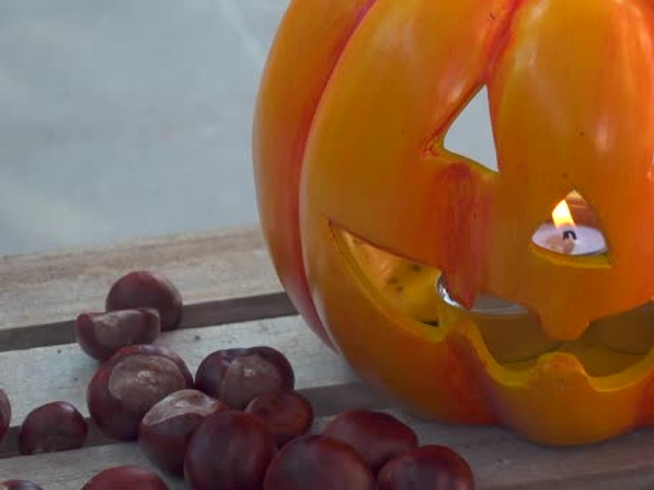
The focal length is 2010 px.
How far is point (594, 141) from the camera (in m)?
0.585
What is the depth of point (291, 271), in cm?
66.4
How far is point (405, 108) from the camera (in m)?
0.601
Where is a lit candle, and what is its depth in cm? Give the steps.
Position in the image: (568, 235)
Opposite edges: (541, 225), (605, 248)
Apparent size = √((605 − 541)² + (248 − 225)²) = 68 px
Actual size ≈ 2.4 cm
Distance from the camera = focal length × actual size ÷ apparent size = 2010 × 2.4 ÷ 68 = 70.9 cm
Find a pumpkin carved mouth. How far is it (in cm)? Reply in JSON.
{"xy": [607, 333], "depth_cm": 66.5}
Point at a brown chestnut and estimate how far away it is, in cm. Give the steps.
Position in the image: (134, 387)
Opposite edges: (93, 420), (175, 354)
Apparent size = √((175 − 93)² + (420 − 354)²) = 105 px
Actual size ≈ 3.4 cm
Distance from the camera = focal length × actual size ÷ apparent size = 2010 × 3.4 ÷ 105 = 65.1 cm
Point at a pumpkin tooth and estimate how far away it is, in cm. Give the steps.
Position in the image: (562, 325)
Opposite edges: (539, 321), (587, 328)
Apparent size = √((587 − 539)² + (328 − 321)²) = 49 px
Actual size ≈ 1.5 cm
Distance from the camera = focal length × actual size ÷ apparent size = 2010 × 1.5 ÷ 49 = 61.5 cm
